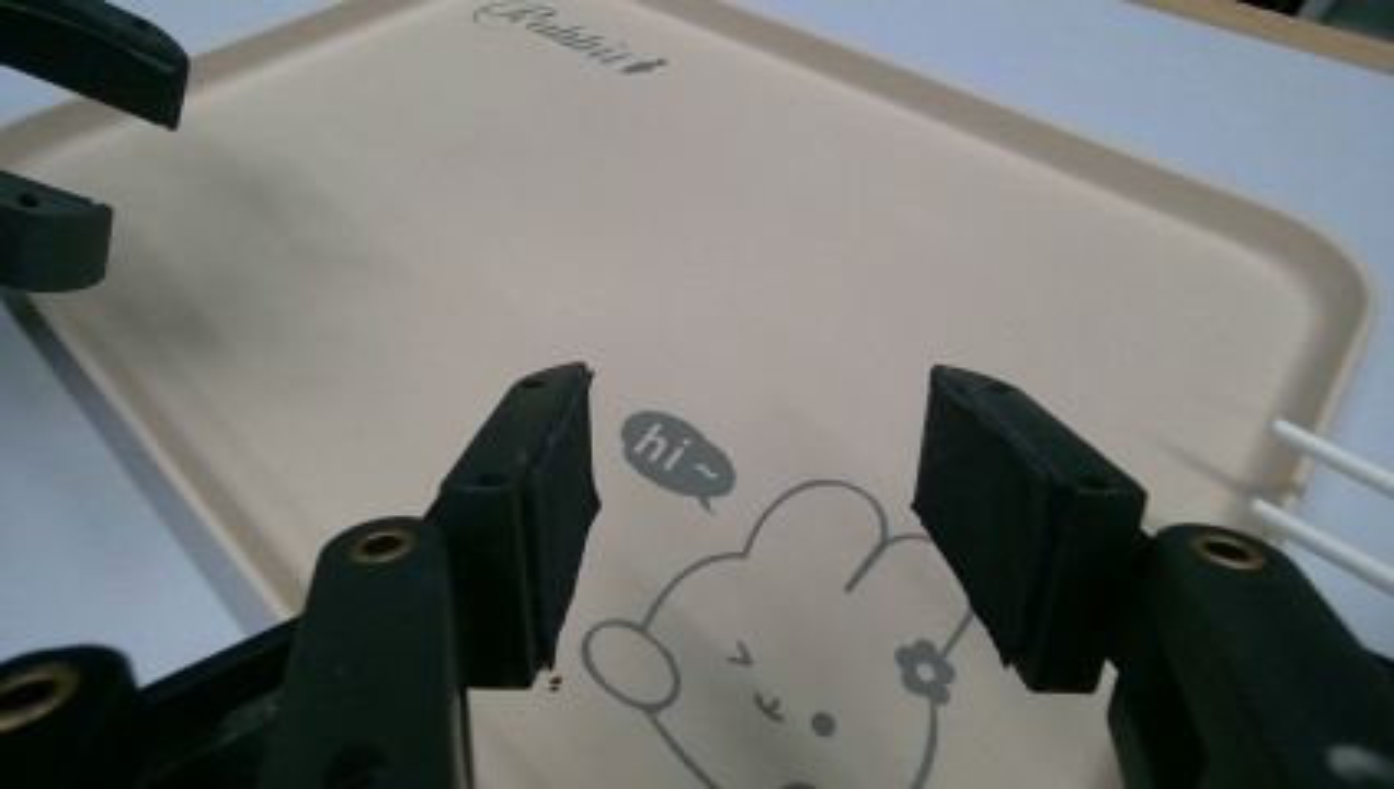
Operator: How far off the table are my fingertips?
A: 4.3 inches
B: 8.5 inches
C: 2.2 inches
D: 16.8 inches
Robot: C
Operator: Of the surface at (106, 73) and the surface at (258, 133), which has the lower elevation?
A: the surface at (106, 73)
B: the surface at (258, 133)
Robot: B
